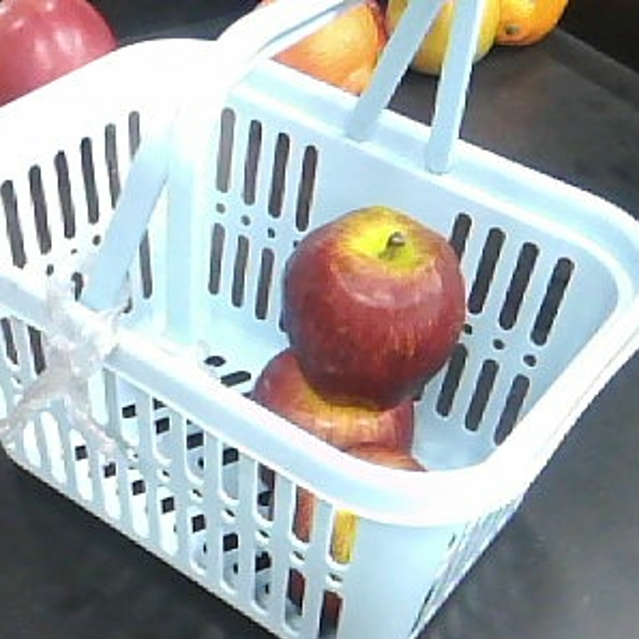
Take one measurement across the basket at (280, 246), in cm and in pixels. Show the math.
Actual size ≈ 22.2 cm
Edges: (83, 507), (387, 106)
Size in the image = sqrt((387 - 83)^2 + (507 - 106)^2) = 503 px
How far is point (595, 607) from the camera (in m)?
0.472
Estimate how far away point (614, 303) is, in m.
0.413
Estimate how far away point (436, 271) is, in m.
0.403
